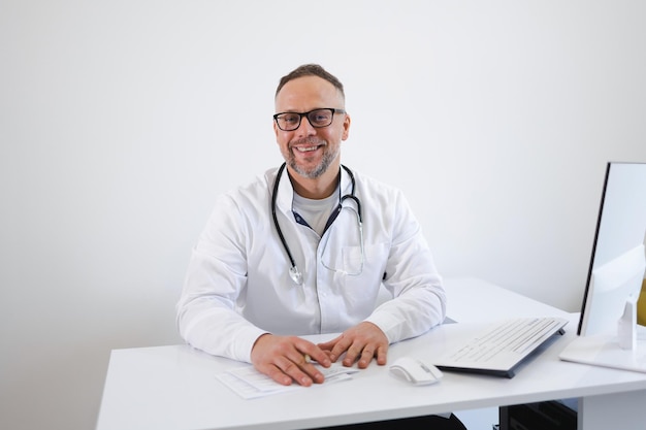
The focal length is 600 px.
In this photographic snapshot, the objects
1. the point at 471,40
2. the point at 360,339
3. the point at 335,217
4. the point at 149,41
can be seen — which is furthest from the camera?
the point at 471,40

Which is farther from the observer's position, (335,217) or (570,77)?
(570,77)

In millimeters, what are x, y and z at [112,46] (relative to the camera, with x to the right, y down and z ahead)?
(-833, -667, 2381)

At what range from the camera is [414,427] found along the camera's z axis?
5.30 feet

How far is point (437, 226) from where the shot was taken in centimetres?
286

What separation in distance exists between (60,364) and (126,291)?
1.25ft

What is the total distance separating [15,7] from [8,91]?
317 mm

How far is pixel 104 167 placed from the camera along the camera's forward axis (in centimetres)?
241

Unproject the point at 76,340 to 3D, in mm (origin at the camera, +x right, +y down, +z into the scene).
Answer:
(-994, 508, 2424)

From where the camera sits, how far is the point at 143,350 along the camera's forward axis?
4.80 feet

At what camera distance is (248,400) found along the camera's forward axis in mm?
1129

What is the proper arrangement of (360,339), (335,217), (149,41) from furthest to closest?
(149,41)
(335,217)
(360,339)

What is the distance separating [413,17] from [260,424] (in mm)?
2220

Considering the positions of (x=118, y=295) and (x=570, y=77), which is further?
(x=570, y=77)

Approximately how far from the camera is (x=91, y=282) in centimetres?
242

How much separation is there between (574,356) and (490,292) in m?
1.24

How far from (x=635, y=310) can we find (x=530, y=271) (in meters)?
1.68

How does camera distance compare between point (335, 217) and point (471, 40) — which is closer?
point (335, 217)

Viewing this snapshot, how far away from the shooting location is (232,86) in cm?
253

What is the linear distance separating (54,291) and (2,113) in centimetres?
71

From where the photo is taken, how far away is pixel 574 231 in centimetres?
310

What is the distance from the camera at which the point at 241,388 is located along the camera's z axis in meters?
1.19

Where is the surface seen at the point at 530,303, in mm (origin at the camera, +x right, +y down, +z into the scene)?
(826, 353, 2385)
